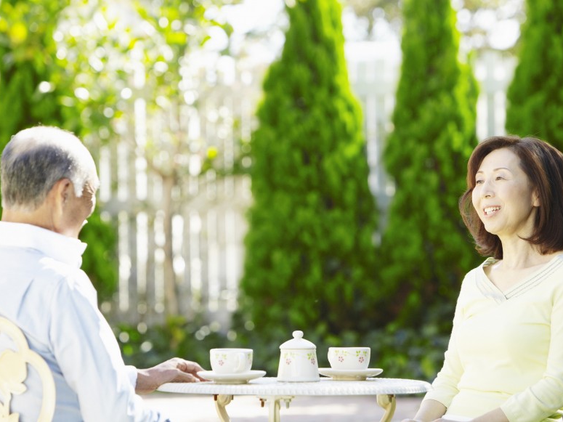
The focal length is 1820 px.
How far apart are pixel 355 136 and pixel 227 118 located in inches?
68.9

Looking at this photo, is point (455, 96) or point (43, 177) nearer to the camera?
point (43, 177)

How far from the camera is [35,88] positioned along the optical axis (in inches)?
563

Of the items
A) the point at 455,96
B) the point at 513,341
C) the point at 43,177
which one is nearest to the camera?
the point at 43,177

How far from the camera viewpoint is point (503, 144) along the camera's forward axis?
5105mm

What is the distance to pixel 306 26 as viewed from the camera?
14.2 meters

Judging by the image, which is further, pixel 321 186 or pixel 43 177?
pixel 321 186

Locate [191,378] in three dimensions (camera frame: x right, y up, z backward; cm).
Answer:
(-24, -45, -491)

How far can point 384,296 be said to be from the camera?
13930 millimetres

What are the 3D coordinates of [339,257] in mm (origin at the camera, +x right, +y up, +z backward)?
(444, -355, -13906)

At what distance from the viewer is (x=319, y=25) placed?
14.2m

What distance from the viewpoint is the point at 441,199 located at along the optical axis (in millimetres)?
13711

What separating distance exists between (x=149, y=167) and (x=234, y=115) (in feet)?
3.87

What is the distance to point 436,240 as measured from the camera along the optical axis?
1367 centimetres

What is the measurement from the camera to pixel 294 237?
14.0 metres

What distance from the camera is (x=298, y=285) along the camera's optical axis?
547 inches

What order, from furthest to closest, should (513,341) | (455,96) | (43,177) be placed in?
(455,96), (513,341), (43,177)

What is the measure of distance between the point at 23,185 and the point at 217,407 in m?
1.47

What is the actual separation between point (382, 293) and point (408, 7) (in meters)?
2.19

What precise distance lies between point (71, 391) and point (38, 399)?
119mm

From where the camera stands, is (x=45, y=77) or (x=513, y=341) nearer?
(x=513, y=341)

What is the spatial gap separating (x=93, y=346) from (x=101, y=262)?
34.9 feet

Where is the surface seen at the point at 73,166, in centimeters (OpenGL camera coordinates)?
(-46, 10, -404)
